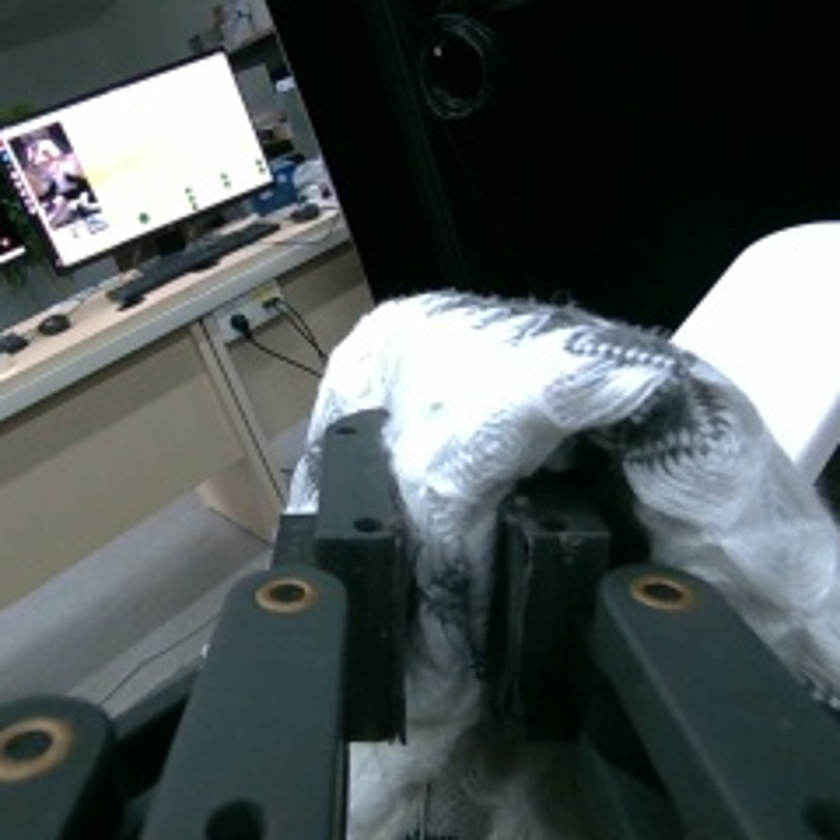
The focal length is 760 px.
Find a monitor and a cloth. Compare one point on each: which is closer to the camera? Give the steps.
Monitor: at (134, 159), depth ~ 185.6 cm
Cloth: at (498, 376), depth ~ 8.7 cm
Comparison: 8.7 < 185.6
Answer: cloth
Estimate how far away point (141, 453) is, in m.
1.662
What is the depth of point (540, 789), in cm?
8.6
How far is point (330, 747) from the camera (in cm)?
5.3
